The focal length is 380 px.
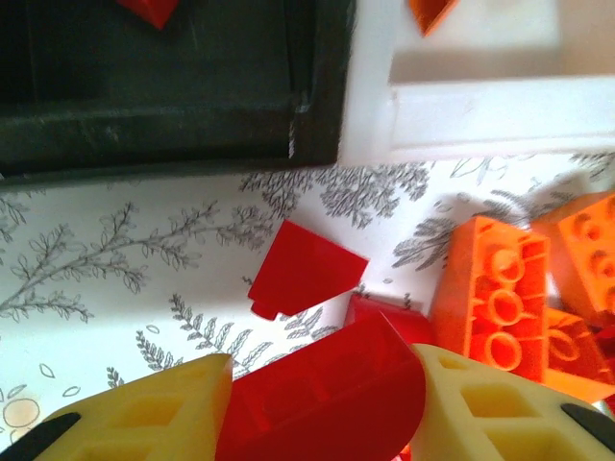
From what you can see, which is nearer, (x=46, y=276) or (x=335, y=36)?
(x=335, y=36)

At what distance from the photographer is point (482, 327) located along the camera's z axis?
5.23 inches

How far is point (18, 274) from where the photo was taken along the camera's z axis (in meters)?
0.143

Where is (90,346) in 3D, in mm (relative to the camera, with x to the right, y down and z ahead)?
(-87, 45, 146)

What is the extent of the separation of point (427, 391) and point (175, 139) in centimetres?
9.7

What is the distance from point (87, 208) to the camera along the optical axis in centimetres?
14.6

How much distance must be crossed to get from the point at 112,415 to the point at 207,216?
9.4cm

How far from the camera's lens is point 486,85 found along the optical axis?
11.6 cm

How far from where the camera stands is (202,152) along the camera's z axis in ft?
0.388

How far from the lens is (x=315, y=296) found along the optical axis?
12.4 centimetres

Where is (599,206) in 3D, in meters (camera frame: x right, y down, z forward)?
(0.114, -0.010, 0.147)

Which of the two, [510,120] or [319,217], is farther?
[319,217]

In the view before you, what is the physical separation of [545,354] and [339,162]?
9.9cm

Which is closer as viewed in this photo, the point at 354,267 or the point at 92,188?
the point at 354,267

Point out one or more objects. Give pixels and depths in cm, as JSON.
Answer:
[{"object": "red brick", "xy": [327, 379], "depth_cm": 8.2}, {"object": "black bin", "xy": [173, 145], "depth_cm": 11.6}]

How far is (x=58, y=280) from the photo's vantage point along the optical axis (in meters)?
0.145

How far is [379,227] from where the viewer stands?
0.518 ft

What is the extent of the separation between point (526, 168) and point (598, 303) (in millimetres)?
62
